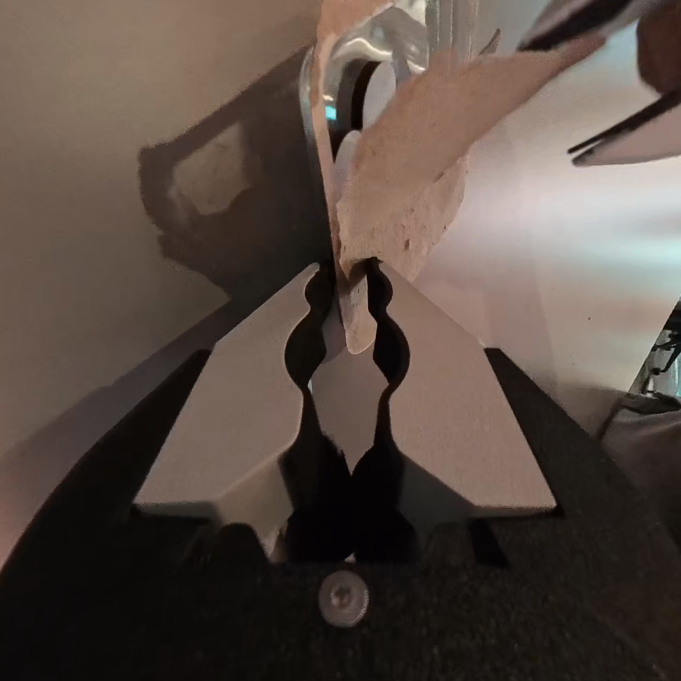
<question>In terms of distance to the camera, which is greater: the point at (52, 595) or the point at (268, 278)?
(1) the point at (268, 278)
(2) the point at (52, 595)</question>
<answer>1</answer>
<question>Camera-wise, the point at (76, 2) or the point at (221, 211), which is closer?
(1) the point at (76, 2)
(2) the point at (221, 211)</question>
<answer>1</answer>
<question>Does the point at (457, 443) sit beyond the 10 cm mark from the camera?
(1) No
(2) Yes</question>
<answer>1</answer>
